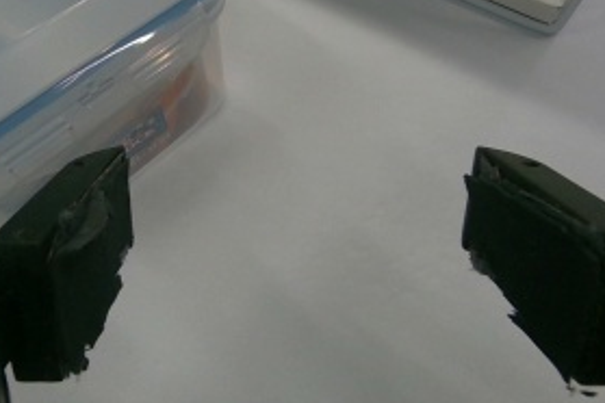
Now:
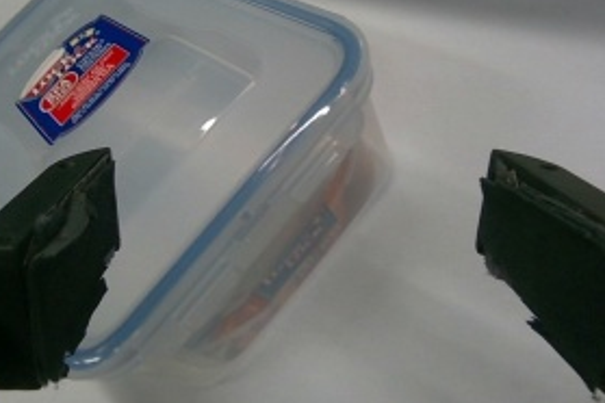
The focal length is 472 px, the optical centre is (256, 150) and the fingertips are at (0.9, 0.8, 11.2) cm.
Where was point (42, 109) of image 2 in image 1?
out of view
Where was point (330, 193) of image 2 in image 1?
[168, 98]
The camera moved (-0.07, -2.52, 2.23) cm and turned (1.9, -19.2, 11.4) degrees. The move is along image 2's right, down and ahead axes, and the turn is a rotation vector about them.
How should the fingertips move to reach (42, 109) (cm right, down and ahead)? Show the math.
Match in image 1: out of view, so can't triangulate
Estimated depth ≈ 17.5 cm
Right of the camera = (x − centre x) × depth / focal length = (42 − 256) × 17.5 / 472 = -7.9 cm
Down from the camera = (y − centre y) × depth / focal length = (109 − 150) × 17.5 / 472 = -1.5 cm
Offset = (right, down, depth) − fingertips = (-7.9, -1.5, 17.5) − (0.9, 0.8, 11.2) = (-8.8, -2.3, 6.3) cm
Between the fingers? no
